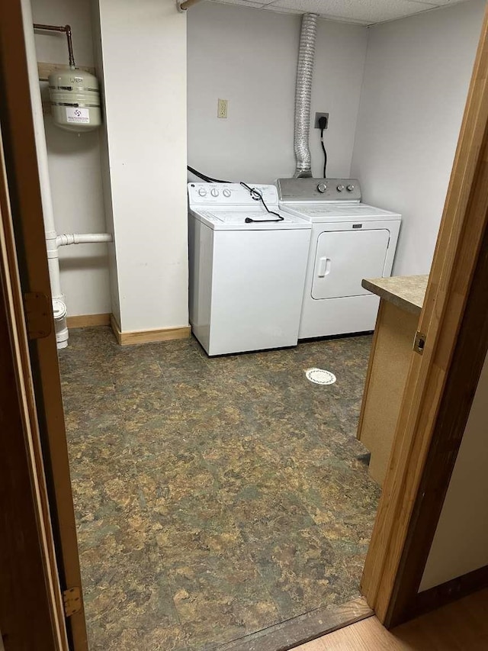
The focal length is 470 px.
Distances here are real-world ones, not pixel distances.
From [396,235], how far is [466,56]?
1130 millimetres

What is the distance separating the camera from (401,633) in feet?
4.57

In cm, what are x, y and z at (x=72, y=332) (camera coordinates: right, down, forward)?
(-120, 5, 328)

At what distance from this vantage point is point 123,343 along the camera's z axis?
312 cm

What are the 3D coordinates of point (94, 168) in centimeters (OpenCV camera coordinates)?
(-98, -103, 305)

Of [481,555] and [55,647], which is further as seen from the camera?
[481,555]

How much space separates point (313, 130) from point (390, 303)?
224cm

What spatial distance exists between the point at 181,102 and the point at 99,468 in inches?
81.2

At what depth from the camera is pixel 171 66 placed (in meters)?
2.63

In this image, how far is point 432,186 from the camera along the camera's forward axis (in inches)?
122

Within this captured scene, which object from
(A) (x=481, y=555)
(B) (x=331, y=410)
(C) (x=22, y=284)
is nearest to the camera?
(C) (x=22, y=284)

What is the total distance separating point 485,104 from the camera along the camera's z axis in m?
0.93

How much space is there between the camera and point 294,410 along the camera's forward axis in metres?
2.52

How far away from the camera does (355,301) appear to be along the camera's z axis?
132 inches

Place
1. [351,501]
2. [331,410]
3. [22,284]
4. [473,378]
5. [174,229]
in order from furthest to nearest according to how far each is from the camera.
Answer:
1. [174,229]
2. [331,410]
3. [351,501]
4. [473,378]
5. [22,284]

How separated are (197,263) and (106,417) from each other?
1.21m

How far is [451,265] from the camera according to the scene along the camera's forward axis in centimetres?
104

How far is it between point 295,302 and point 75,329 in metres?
1.57

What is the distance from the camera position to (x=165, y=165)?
283 cm

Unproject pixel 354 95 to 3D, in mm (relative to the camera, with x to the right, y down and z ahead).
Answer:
(848, -1773, 3598)

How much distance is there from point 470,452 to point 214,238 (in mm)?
1862

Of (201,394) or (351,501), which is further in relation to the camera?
(201,394)

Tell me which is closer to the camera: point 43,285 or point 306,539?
point 43,285
